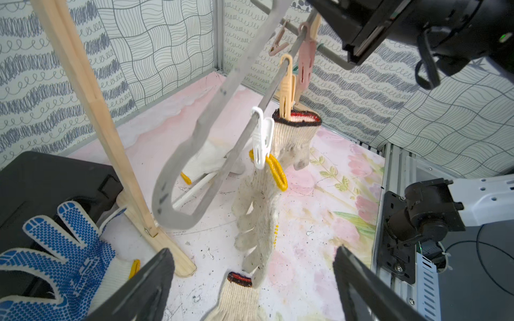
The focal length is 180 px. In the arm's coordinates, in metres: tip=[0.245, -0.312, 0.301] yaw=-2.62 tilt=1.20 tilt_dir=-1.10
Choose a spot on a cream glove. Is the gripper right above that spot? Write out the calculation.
Cream glove: pixel (293, 134)
Where the gripper would land: (235, 305)
Gap right in the image: about 0.058 m
Gap up in the image: about 0.149 m
Image right, in the arm's axes = (cos(yaw), sin(yaw)) = (cos(-2.62), sin(-2.62)) = (-0.867, -0.498)
Image up, in the arm's axes = (-sin(yaw), cos(yaw)) = (0.498, -0.867)
Move = gap right * image right + gap up * image up = 0.058 * (-0.867, -0.498) + 0.149 * (0.498, -0.867) = (0.024, -0.158) m
Goal = tip + move = (0.245, -0.312) + (0.024, -0.158) = (0.269, -0.470) m
Length of the move = sqrt(0.024^2 + (-0.158)^2) = 0.160 m
Lined up (within 0.02 m)? 0.160 >= 0.02, so no
